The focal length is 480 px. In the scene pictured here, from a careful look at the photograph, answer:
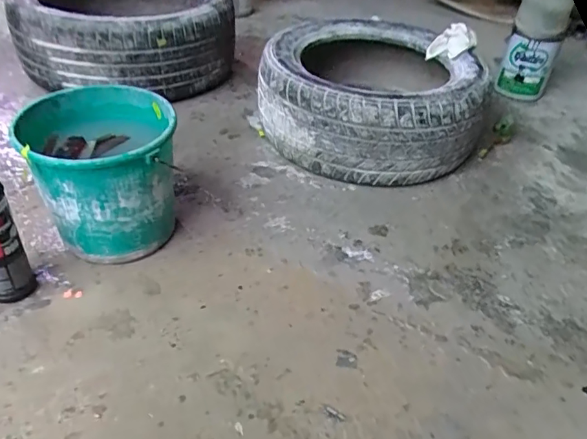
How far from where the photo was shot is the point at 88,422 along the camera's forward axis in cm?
71.0

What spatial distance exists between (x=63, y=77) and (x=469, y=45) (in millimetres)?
1174

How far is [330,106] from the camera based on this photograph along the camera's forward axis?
1.120m

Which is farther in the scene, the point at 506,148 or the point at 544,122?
the point at 544,122

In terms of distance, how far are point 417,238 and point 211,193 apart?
497 mm

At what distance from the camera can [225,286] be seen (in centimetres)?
93.3

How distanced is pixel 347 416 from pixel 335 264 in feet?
1.109

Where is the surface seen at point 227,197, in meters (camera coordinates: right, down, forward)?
(-0.161, -0.053, 1.165)

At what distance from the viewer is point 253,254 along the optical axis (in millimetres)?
1011

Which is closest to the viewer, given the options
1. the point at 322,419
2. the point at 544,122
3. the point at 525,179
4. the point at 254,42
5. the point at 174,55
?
the point at 322,419

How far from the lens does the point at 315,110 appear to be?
1.137 metres

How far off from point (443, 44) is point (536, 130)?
0.436 m

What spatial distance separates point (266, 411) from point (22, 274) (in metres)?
0.486

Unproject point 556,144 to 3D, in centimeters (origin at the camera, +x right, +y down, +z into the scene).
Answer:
(82.1, -23.3, 149.8)

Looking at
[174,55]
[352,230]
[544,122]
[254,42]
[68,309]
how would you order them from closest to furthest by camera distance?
1. [68,309]
2. [352,230]
3. [174,55]
4. [544,122]
5. [254,42]

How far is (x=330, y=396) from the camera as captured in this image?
769 mm

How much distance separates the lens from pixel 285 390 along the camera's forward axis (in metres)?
0.774

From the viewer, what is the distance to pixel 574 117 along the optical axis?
66.41 inches

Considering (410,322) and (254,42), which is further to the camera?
(254,42)

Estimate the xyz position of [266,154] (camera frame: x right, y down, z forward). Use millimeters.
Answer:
(-74, -178, 1316)

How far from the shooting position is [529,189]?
1.275 meters

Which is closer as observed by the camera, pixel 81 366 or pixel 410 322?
pixel 81 366

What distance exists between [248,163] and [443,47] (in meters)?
0.679
